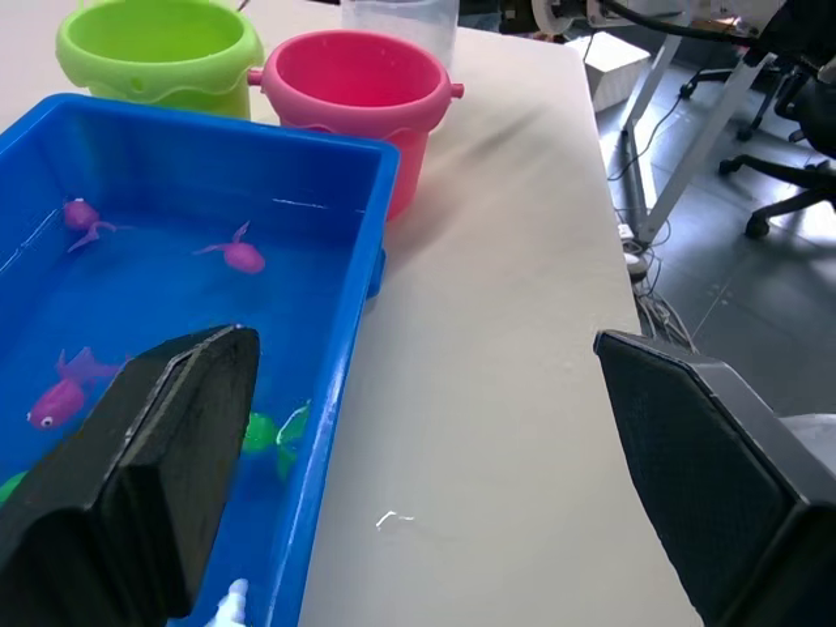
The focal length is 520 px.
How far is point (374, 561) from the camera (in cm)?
20.6
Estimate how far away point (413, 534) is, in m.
0.215
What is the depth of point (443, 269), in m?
0.337
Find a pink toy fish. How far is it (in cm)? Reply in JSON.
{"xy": [62, 401], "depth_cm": 22.2}
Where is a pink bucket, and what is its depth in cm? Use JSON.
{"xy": [355, 84], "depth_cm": 35.9}
